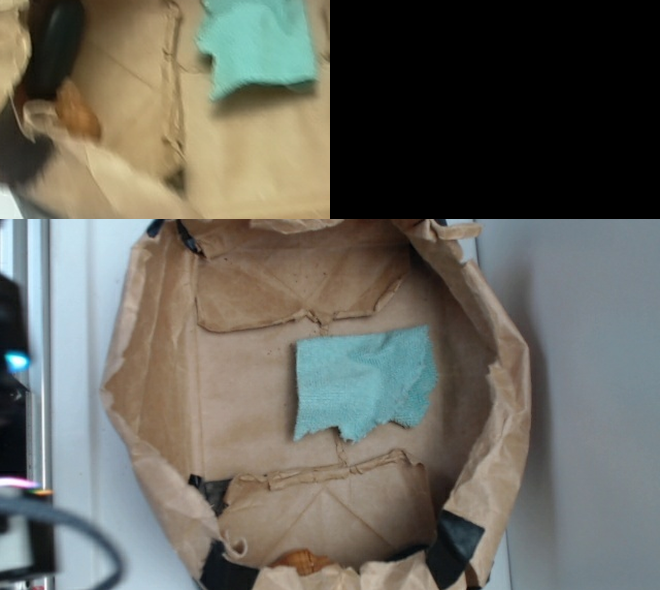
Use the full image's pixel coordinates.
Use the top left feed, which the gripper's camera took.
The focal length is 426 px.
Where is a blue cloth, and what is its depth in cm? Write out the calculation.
Pixel: (258, 18)
Opposite edges: (201, 26), (305, 12)
Size in the image = sqrt((305 - 201)**2 + (26 - 12)**2) = 105 px
Real size ~ 6.8 cm
Depth = focal length * real size / size in the image = 426 * 6.8 / 105 = 27.6 cm
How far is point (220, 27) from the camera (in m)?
0.258
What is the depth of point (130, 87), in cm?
27.8
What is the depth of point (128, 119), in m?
0.274
